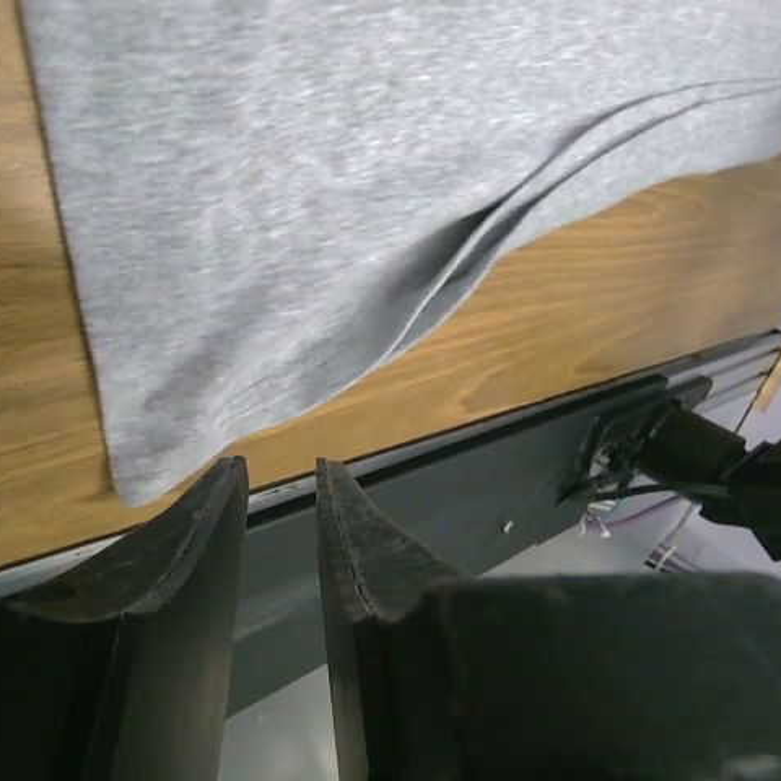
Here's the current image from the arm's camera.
Q1. Along the gripper's pointing direction, would the grey cloth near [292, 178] lie beyond a 0.2 m advance?
A1. No.

Q2. Gripper pointing at the grey cloth with under 0.012 m of offset from its axis?
A2. No.

